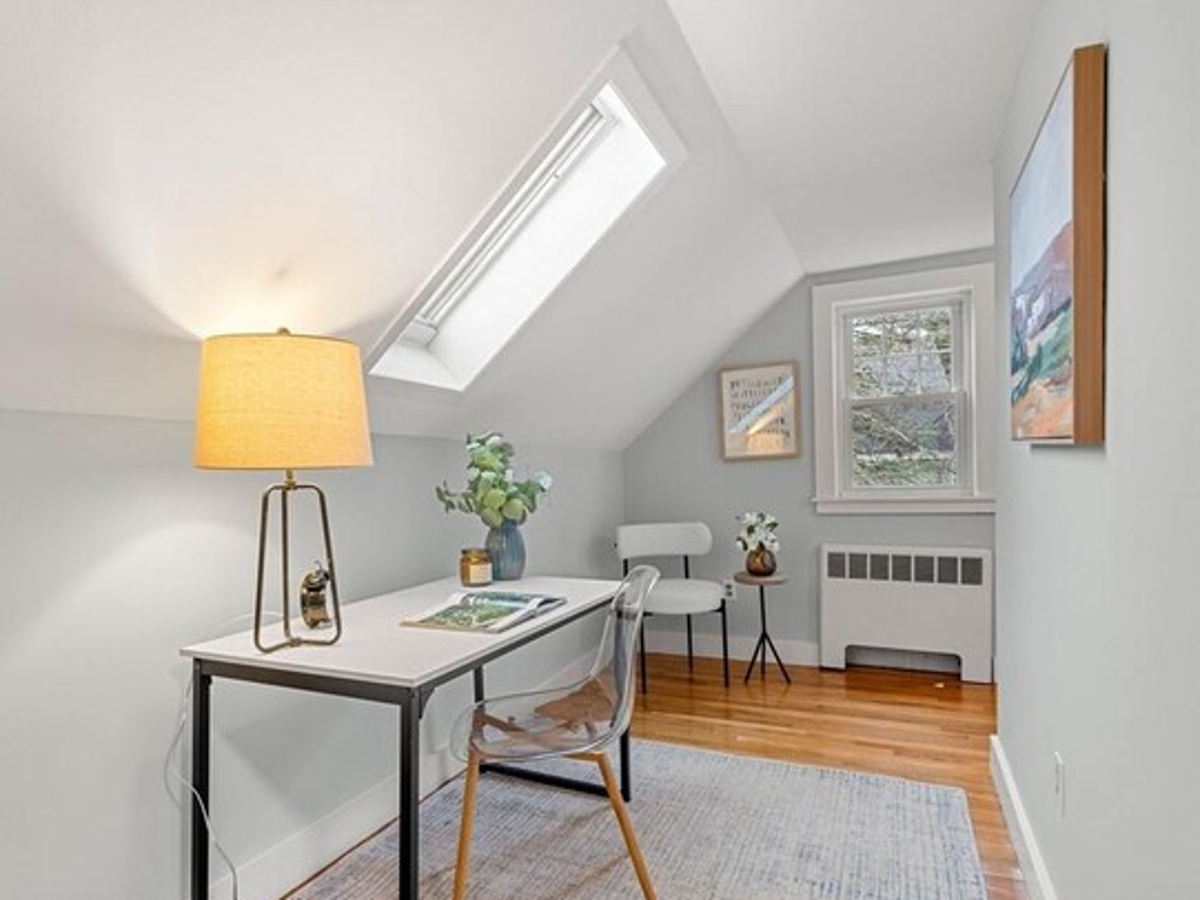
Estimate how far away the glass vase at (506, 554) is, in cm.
238.5
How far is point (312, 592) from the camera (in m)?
1.721
